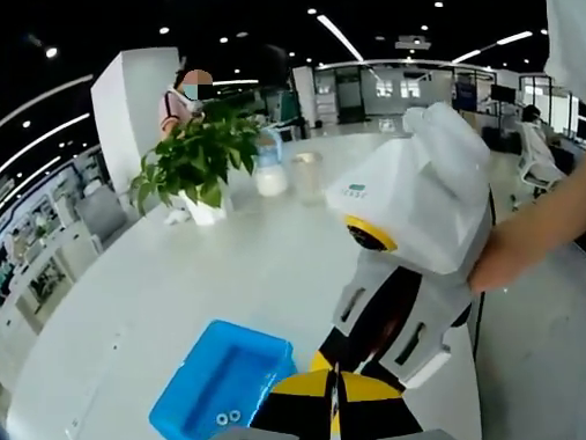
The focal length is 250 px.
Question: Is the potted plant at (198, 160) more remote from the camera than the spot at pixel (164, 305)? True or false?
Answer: True

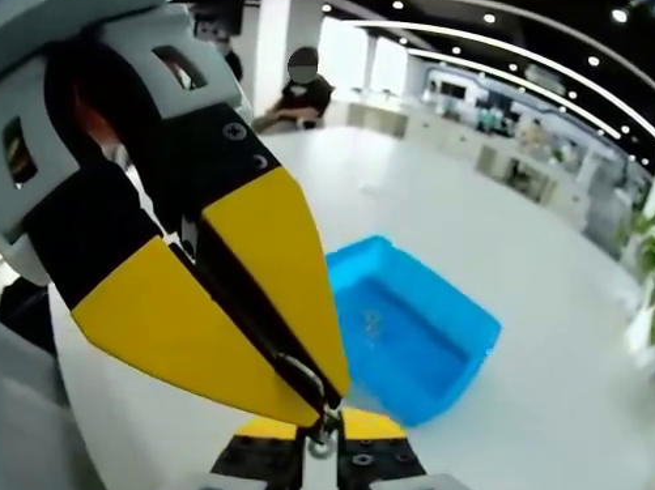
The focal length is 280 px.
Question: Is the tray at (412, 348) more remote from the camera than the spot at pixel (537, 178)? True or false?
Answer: False

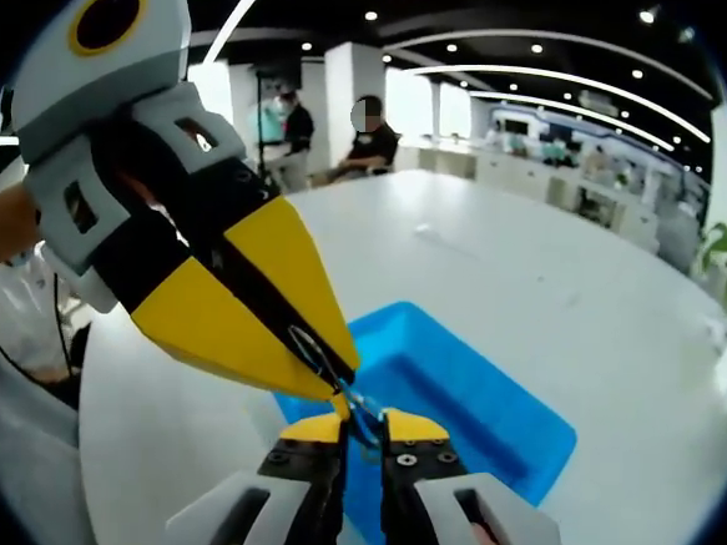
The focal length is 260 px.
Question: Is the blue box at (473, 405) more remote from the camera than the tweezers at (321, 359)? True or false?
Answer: True

